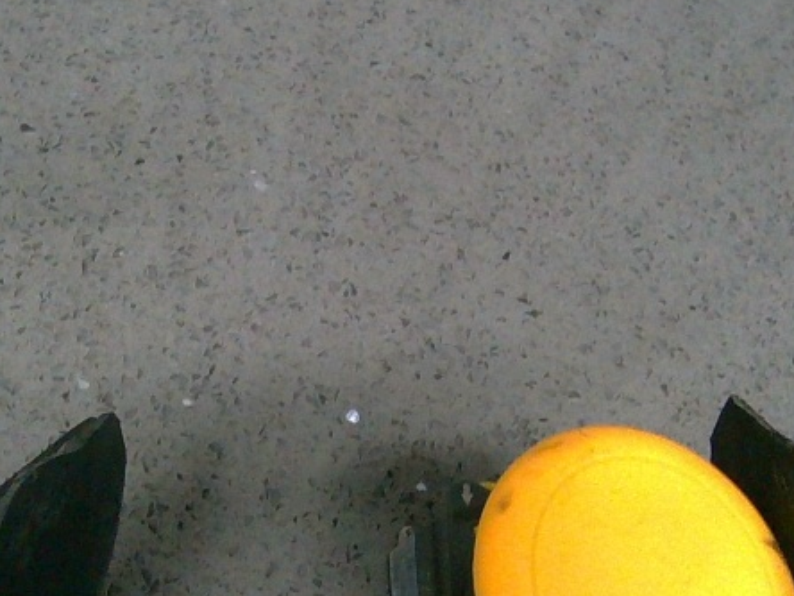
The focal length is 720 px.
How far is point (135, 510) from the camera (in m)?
0.14
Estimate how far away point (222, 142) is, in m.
0.20
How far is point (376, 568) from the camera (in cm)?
14.6
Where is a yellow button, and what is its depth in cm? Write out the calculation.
Pixel: (633, 578)
Opposite edges: (474, 562), (784, 562)
Apparent span = 784 - 474 = 310 px
Real span ≈ 3.5 cm
Distance = focal length · real span / apparent span = 720 · 3.5 / 310 = 8.1 cm
